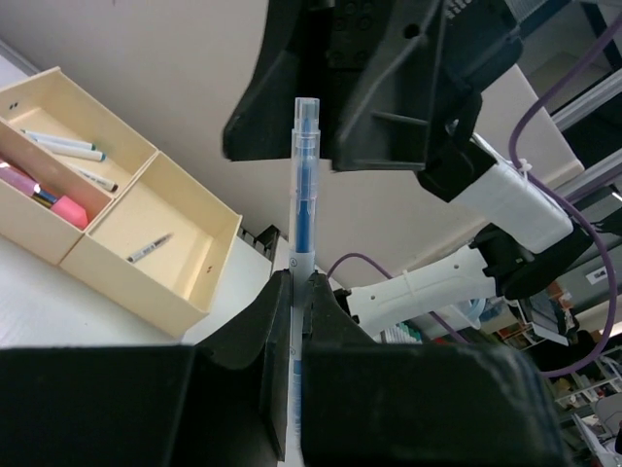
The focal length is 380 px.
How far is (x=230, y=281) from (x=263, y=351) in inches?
23.17

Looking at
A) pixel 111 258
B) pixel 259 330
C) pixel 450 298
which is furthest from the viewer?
pixel 450 298

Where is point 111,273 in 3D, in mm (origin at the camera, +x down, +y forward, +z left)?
(46, 436, 235)

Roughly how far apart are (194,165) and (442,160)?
22.34 inches

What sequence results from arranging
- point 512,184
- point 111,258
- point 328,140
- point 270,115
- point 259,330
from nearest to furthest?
point 259,330 → point 270,115 → point 328,140 → point 512,184 → point 111,258

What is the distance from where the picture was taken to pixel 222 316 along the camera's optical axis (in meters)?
0.58

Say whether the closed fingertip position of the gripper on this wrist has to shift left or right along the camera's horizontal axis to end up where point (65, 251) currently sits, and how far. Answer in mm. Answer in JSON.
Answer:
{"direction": "left", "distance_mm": 269}

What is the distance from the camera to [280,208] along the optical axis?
81.8 centimetres

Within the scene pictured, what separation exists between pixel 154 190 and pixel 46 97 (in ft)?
0.62

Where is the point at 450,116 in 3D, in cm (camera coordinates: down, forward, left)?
(-9.2, 29.9, -10.7)

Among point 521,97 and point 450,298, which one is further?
point 521,97

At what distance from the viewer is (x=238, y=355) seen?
0.07m

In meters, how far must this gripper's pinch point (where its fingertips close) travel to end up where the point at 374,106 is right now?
0.08

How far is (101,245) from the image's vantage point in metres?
0.41

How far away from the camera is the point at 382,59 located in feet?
0.55

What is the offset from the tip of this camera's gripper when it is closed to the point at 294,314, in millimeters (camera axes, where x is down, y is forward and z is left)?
(10, -14, 0)

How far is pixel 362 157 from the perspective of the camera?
0.16 m

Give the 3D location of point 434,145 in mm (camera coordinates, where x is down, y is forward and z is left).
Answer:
(-70, 304, -96)

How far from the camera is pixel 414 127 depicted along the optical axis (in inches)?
7.58

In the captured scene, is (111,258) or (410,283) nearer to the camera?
(111,258)

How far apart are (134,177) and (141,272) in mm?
146

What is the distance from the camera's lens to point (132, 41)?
24.68 inches

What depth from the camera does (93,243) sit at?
41.1cm

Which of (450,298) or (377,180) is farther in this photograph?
(377,180)

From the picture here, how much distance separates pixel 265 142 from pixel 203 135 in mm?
583

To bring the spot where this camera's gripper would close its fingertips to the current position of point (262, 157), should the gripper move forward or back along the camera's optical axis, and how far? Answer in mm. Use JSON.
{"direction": "forward", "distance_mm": 38}

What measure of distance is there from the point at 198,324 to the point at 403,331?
0.64m
